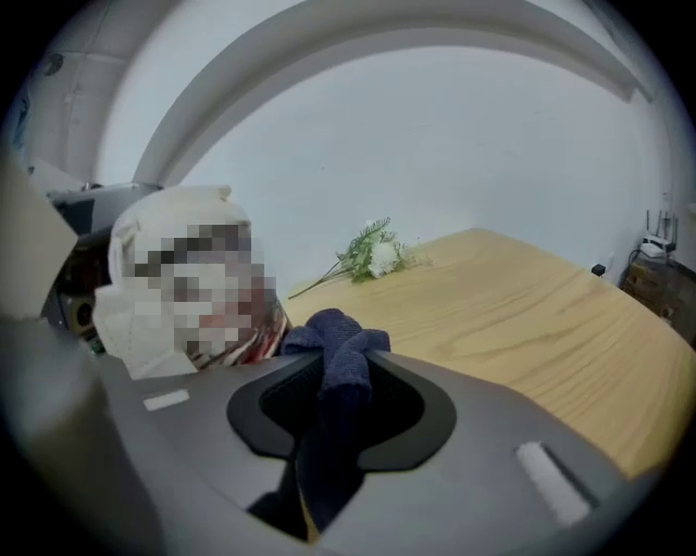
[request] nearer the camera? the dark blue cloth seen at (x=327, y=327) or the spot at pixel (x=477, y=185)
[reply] dark blue cloth seen at (x=327, y=327)
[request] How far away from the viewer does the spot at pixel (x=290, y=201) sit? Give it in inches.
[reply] 18
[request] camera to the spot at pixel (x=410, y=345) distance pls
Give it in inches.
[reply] 6
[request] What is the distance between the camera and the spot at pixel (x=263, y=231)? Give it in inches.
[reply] 20
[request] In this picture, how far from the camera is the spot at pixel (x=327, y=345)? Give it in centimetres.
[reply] 10
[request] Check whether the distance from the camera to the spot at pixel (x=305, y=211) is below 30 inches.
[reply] Yes.
